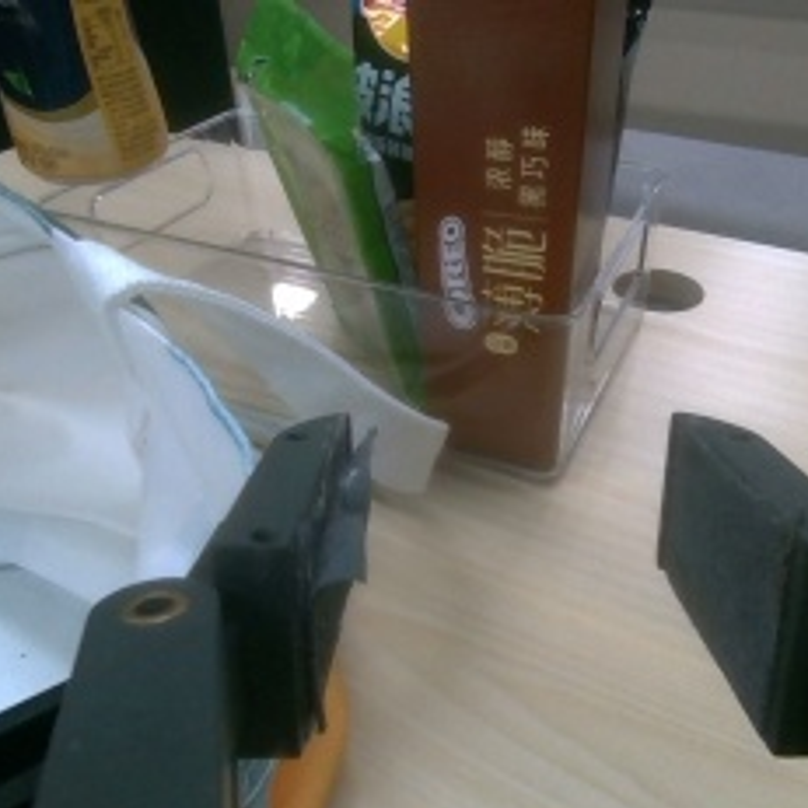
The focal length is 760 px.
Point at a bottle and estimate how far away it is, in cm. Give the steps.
Position in the image: (82, 106)
Edge pixels: (0, 98), (148, 72)
Apparent span = √((148 - 0)² + (98 - 72)²) = 150 px
True span ≈ 5.8 cm
Distance = focal length · true span / apparent span = 760 · 5.8 / 150 = 29.4 cm
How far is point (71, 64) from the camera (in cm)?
28.9
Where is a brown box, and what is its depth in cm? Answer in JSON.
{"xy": [515, 61], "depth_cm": 21.1}
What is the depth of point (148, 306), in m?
0.158
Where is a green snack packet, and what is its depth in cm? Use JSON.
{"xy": [295, 61], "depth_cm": 26.5}
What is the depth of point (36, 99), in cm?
29.1
